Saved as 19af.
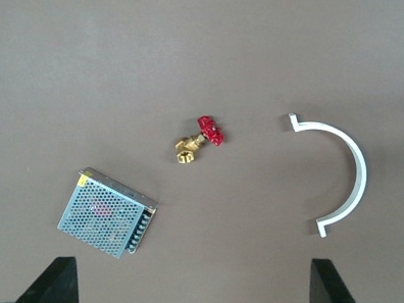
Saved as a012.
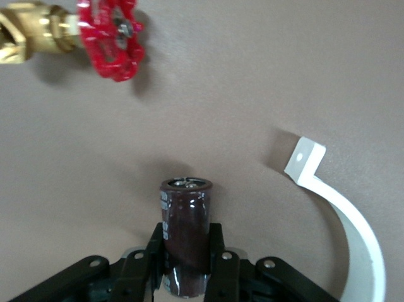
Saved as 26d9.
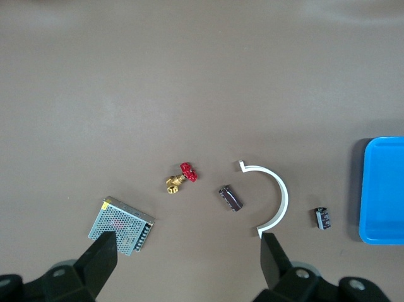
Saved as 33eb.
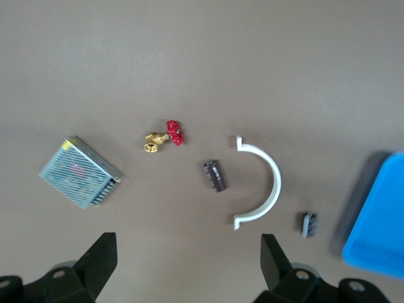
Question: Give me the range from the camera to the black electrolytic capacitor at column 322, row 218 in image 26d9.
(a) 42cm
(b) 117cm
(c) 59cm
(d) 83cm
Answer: (c)

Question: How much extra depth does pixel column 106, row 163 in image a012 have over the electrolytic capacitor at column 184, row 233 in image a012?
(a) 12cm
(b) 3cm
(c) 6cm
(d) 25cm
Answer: (b)

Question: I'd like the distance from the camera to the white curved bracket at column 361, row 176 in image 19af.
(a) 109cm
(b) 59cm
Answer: (b)

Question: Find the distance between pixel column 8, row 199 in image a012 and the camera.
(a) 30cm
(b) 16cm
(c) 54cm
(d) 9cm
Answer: (b)

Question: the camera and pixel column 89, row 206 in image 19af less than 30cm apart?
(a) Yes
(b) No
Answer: (b)

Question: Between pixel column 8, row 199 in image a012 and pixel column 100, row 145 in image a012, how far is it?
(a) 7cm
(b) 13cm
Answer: (a)

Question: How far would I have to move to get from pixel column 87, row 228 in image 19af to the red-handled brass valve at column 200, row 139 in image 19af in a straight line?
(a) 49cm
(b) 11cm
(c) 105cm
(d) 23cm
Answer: (d)

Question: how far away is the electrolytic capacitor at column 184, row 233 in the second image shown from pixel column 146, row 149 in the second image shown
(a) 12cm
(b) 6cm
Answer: (b)

